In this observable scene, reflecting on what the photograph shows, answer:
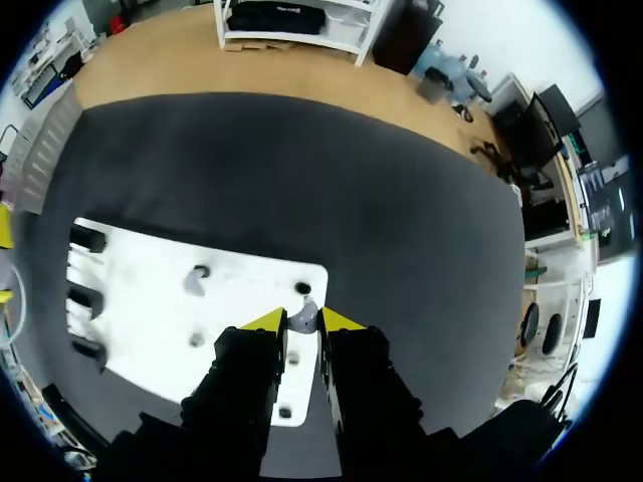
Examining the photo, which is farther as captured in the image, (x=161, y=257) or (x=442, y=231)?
(x=442, y=231)

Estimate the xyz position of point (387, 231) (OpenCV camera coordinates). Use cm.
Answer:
(7.4, -0.2, 19.3)

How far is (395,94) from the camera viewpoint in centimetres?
126.2

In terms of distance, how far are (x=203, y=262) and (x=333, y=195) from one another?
0.13 metres

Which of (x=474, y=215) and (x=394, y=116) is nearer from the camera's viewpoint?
(x=474, y=215)

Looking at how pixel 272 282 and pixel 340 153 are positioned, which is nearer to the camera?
pixel 272 282

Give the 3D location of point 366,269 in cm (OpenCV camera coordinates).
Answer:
(5.0, 3.2, 18.3)

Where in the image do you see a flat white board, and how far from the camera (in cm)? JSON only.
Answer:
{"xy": [151, 306], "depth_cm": 14.1}

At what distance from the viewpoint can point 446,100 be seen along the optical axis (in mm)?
1397

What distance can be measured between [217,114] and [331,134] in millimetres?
127

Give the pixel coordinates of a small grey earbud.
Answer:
(302, 317)

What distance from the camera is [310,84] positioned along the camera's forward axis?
1.15 metres

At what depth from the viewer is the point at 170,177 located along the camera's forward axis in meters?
0.17

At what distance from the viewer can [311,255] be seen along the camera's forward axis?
17.8cm

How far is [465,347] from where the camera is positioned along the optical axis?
182 millimetres

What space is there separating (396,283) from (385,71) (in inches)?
74.92

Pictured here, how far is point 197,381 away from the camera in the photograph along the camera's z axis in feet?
0.44

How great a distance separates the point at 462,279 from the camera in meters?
0.20

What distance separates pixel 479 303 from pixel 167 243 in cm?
35.2
